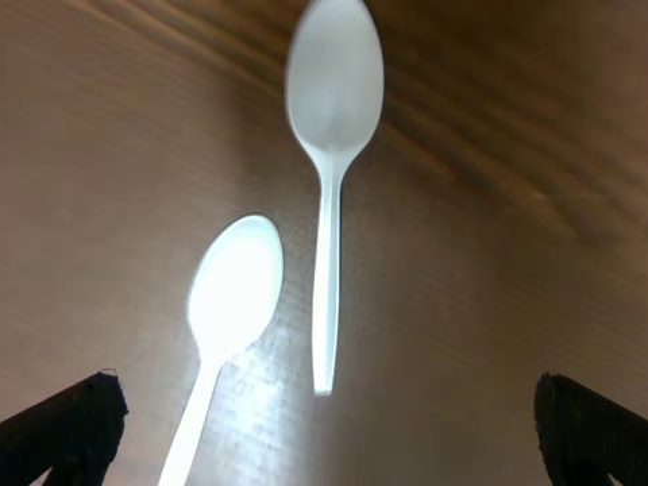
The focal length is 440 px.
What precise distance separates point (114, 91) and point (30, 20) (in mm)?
39

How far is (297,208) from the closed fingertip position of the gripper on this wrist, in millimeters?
103

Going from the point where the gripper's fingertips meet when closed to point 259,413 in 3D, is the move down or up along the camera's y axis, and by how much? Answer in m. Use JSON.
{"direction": "down", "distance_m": 0.046}

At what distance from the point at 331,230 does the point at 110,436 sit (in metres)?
0.12

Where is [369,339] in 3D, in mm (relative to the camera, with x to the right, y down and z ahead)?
(21, 44, 199)

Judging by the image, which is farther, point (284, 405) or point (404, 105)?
point (284, 405)

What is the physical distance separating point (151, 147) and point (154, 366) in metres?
0.10

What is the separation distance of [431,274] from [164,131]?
128 millimetres

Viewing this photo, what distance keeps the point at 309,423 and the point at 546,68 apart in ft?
0.61

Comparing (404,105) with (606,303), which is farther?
(606,303)

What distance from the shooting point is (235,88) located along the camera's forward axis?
174 mm

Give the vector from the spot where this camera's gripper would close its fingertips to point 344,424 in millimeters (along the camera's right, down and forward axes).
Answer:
(11, 52, 113)

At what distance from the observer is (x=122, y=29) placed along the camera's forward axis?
168 mm

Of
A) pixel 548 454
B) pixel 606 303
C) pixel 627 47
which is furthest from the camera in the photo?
pixel 606 303

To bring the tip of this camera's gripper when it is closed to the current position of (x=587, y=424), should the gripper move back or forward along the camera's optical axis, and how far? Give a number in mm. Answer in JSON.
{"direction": "back", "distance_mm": 18}

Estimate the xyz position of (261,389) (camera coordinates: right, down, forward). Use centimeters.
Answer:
(-2.9, 6.8, 20.3)

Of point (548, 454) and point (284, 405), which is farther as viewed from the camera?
point (284, 405)

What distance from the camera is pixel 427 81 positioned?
0.576ft

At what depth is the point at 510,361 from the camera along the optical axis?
204mm

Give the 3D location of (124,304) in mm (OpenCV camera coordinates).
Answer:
(-87, 27, 192)

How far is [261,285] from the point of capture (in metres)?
0.19

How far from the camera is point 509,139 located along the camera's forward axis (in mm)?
182

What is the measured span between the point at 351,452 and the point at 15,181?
0.19m

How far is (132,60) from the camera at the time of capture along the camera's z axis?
0.17 m

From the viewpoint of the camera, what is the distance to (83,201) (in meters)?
0.18

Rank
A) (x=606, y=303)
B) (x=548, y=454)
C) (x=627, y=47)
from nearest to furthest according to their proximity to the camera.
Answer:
(x=548, y=454) → (x=627, y=47) → (x=606, y=303)

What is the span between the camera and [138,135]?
0.580 feet
